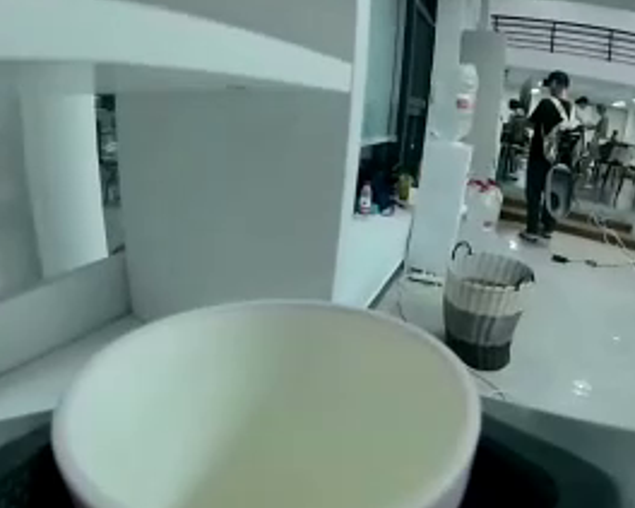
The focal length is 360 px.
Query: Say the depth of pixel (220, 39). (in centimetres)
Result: 10.2
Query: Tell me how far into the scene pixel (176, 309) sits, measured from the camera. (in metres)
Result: 0.312
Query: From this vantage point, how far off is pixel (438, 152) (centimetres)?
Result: 214.5
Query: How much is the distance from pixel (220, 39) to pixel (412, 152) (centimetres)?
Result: 304.9
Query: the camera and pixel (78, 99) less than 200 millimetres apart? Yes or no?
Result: No
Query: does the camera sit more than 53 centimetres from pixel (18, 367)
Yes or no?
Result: No
